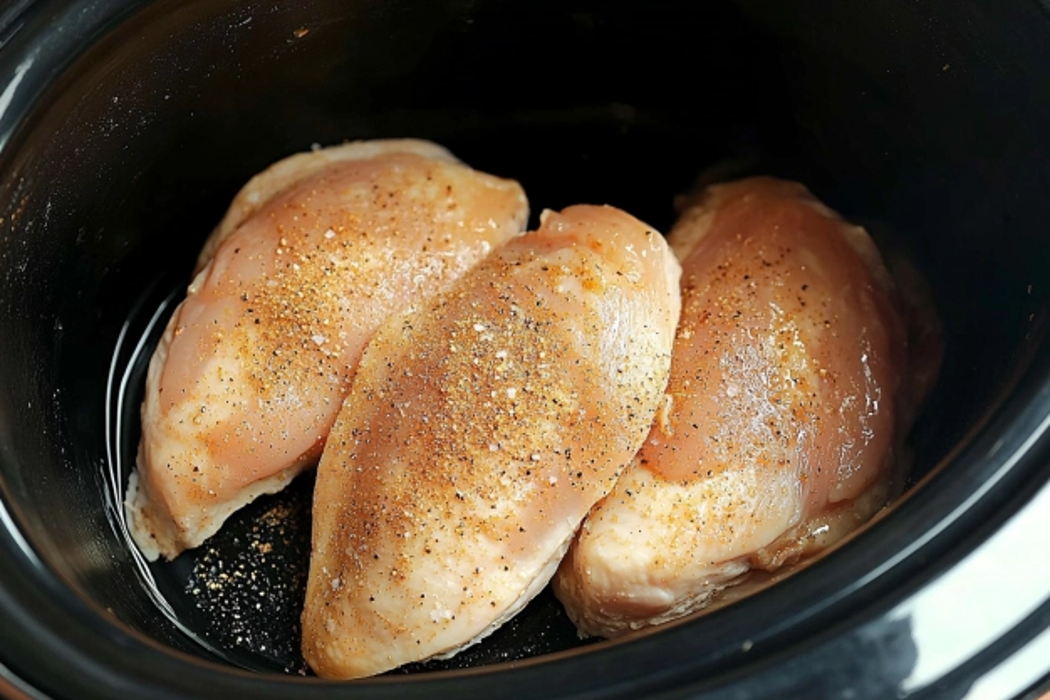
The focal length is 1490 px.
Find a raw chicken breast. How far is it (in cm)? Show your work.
Pixel: (487, 438)
Edges: (319, 673), (638, 224)
Size in pixels = √((638 − 319)² + (673 − 224)²) = 551 px
Physical size ≈ 16.5 cm
Depth = focal length × physical size / size in pixels = 1490 × 16.5 / 551 = 44.6 cm
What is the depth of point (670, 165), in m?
0.552
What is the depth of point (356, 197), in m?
0.501
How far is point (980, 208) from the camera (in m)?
0.455
